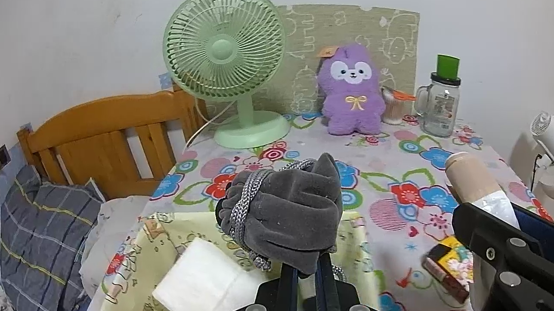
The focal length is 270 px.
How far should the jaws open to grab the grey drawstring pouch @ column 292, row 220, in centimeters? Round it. approximately 5 cm
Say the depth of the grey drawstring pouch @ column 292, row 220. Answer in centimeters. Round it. approximately 11 cm
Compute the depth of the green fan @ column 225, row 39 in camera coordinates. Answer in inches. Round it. approximately 14 in
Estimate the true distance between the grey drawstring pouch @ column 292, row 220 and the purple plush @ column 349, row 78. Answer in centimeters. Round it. approximately 50 cm
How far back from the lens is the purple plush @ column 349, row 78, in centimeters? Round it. approximately 52 cm
